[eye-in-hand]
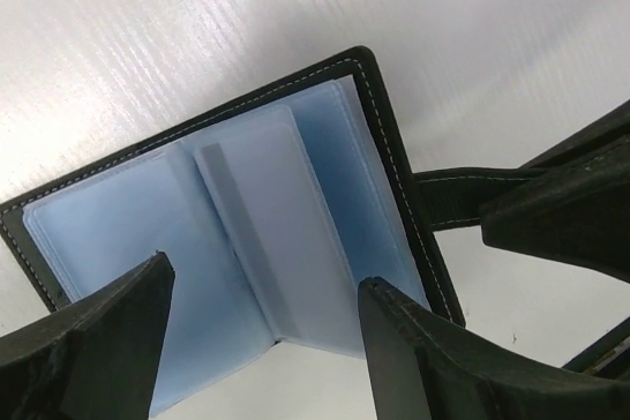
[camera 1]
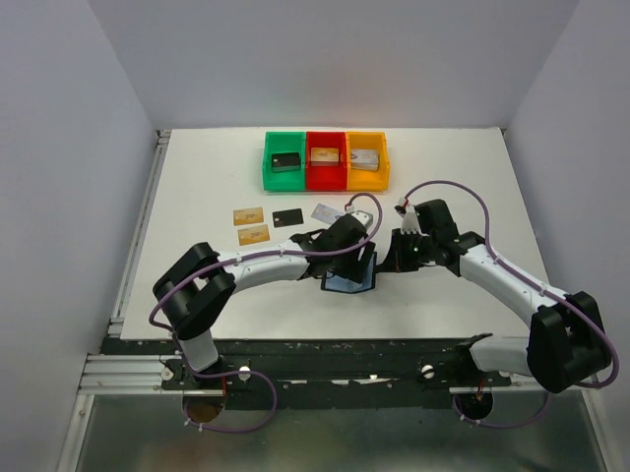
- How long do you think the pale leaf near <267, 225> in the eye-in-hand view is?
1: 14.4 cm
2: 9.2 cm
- 2
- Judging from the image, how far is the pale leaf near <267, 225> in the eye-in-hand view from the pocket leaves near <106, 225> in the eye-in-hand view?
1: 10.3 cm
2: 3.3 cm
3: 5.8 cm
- 3
